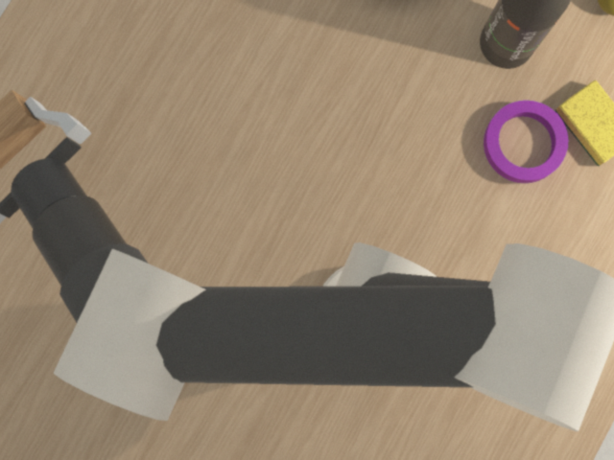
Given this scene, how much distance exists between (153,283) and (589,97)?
2.449 feet

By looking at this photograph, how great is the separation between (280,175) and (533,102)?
0.352 meters

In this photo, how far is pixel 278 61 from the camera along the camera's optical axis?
1.310 meters

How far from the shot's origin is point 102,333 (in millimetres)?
762

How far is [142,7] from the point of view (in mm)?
1320

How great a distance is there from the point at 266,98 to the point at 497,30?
1.042 feet

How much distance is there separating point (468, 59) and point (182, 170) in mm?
415

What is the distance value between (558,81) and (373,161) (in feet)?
0.909

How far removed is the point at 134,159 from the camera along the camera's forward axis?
4.236ft

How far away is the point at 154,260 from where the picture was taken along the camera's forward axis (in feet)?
4.176

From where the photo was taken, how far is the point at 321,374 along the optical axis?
0.743 meters

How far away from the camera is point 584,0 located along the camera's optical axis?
4.342 feet

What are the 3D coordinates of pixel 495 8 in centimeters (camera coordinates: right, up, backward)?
(23.7, 27.9, -120.9)

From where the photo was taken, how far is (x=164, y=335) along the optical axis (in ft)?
2.499

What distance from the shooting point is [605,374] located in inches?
49.39

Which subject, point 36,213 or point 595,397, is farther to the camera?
point 595,397

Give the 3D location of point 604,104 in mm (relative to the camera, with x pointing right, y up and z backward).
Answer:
(396, 167, -1275)

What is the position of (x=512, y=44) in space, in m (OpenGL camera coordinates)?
(0.261, 0.235, -1.217)

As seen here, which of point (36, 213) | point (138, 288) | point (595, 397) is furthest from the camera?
point (595, 397)

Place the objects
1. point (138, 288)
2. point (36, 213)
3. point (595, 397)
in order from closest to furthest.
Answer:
1. point (138, 288)
2. point (36, 213)
3. point (595, 397)

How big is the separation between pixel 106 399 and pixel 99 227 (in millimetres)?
162
